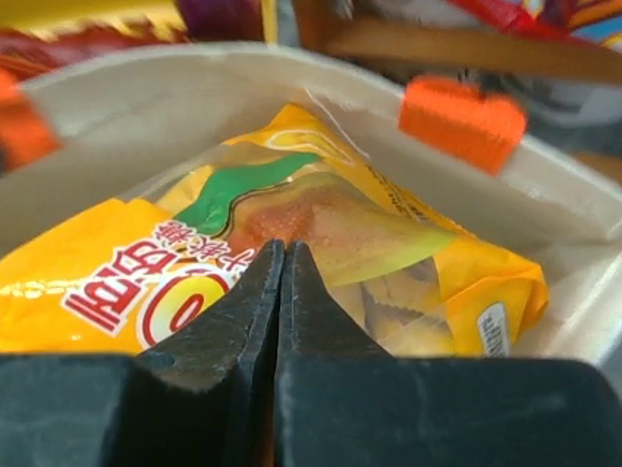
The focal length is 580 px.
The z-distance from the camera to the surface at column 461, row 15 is 28.0 cm.
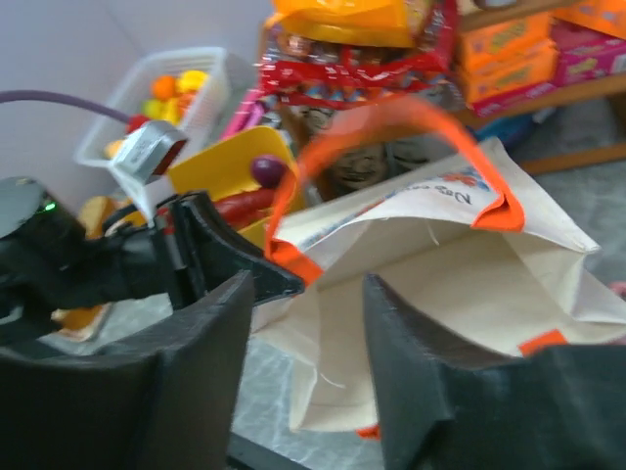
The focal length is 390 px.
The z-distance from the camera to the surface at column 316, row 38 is 35.6 cm.
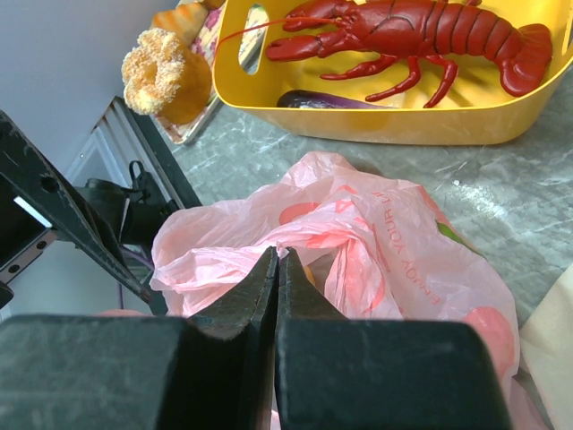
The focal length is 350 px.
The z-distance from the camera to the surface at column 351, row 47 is 35.1 cm.
